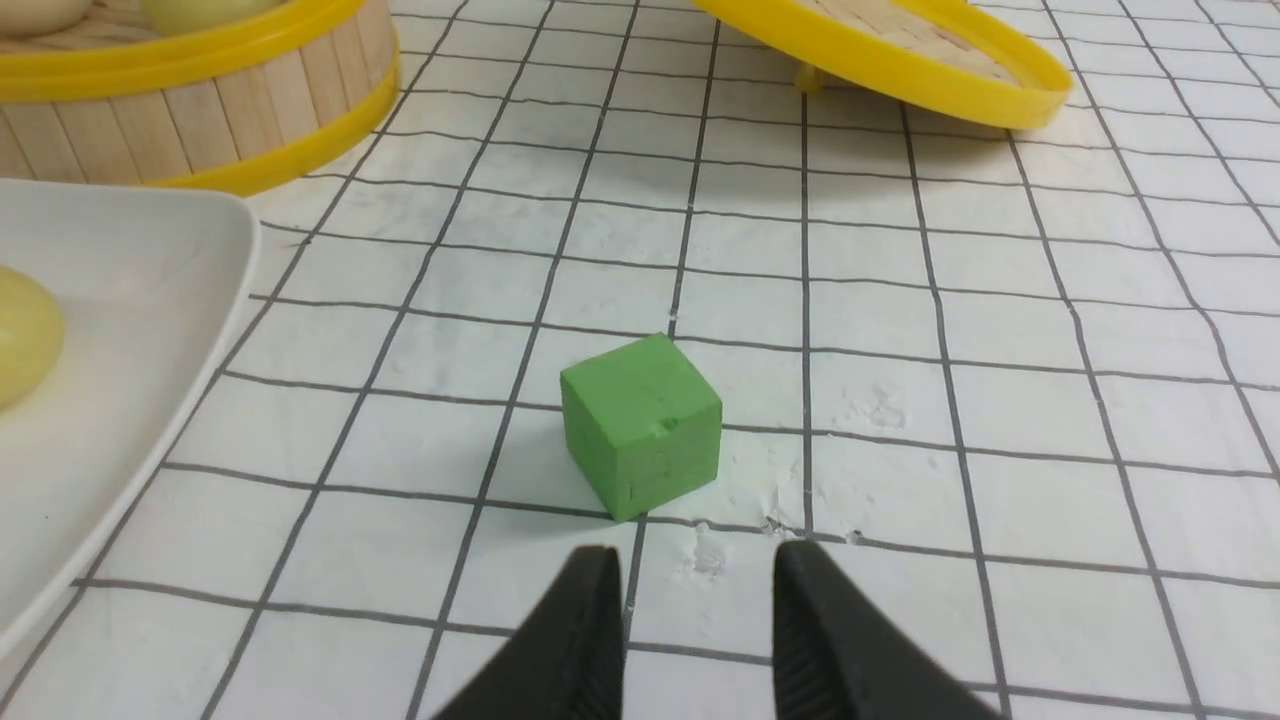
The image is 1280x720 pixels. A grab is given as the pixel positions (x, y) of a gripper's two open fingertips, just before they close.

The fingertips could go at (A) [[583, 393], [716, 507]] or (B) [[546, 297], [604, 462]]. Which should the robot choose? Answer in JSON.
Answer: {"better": "A", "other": "finger_hits_object"}

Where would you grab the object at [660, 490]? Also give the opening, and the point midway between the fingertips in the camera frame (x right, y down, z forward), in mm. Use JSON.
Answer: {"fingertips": [[521, 520], [788, 444]], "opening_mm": 81, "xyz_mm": [0, 30, 258]}

